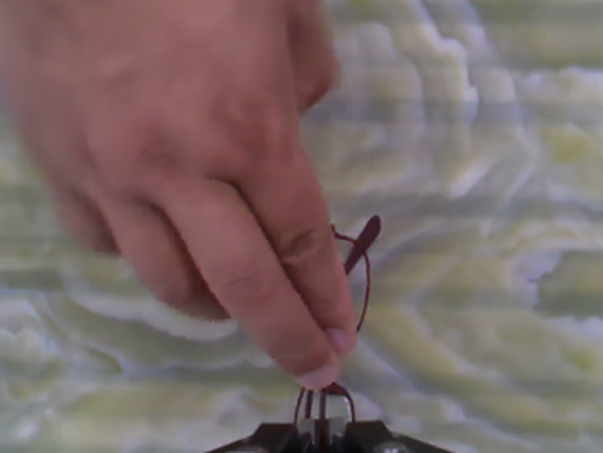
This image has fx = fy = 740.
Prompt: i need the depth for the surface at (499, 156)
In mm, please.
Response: Approx. 308 millimetres.

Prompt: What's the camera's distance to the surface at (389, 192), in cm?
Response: Approx. 31.6 centimetres.

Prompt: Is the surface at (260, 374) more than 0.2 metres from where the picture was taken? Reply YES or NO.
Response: YES.

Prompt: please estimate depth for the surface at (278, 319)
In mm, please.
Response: Approx. 207 millimetres.

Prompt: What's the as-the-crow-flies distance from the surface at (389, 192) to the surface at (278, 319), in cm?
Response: Approx. 12.4 centimetres.

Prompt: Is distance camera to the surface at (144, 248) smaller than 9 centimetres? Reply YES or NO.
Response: NO.

